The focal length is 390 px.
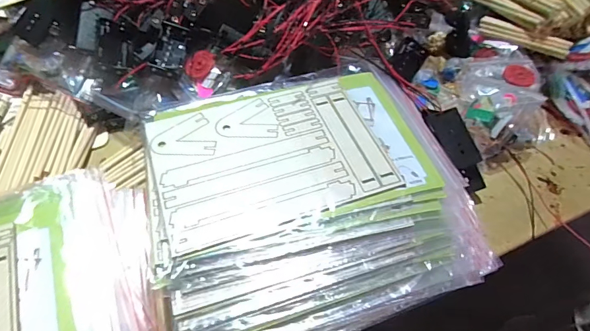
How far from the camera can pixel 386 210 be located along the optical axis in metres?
0.295

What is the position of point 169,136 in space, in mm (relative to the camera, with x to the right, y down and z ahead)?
(-105, -24, 324)

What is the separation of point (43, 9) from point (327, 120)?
12.54 inches

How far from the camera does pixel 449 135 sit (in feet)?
1.204

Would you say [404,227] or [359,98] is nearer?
[404,227]

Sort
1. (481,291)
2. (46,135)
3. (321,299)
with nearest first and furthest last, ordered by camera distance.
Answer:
(321,299), (46,135), (481,291)

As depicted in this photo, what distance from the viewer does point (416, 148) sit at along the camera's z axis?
33.4 cm

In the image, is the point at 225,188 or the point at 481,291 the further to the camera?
the point at 481,291

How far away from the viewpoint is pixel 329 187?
0.984 ft

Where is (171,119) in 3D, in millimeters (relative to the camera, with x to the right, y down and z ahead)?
(-106, -39, 335)

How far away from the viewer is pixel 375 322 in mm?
311

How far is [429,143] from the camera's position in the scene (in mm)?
345

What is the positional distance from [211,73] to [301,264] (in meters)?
0.224

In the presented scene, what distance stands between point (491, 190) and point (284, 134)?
222 mm

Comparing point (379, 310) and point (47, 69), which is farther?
point (47, 69)

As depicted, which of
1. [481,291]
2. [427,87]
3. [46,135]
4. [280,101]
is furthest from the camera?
[481,291]

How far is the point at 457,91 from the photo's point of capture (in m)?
0.462

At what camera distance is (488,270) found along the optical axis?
334mm

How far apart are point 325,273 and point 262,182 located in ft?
0.275

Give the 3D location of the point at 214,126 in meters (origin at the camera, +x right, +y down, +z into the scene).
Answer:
(-0.068, -0.033, 0.333)

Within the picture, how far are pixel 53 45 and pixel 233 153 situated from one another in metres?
0.275

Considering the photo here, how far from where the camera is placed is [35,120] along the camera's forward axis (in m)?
0.410

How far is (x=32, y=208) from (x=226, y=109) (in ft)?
0.553
